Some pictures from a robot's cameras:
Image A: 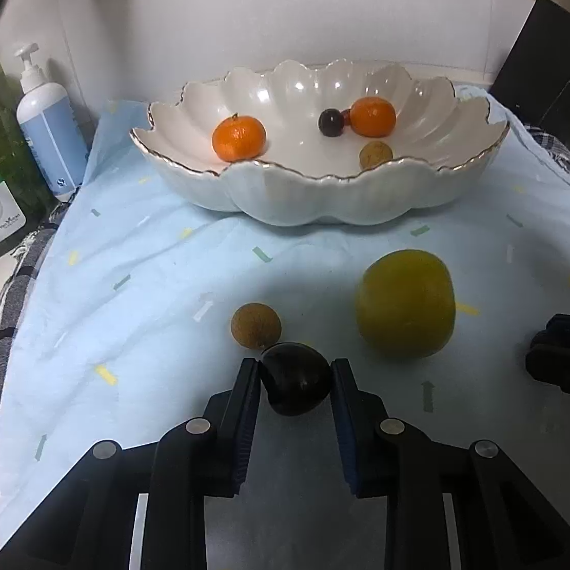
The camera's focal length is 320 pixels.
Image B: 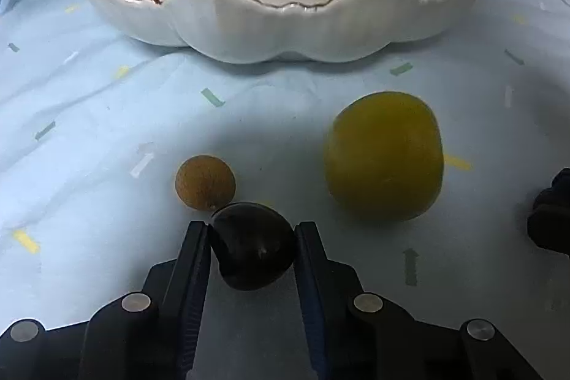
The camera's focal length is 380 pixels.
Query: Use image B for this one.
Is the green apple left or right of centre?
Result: right
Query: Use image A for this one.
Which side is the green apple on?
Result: right
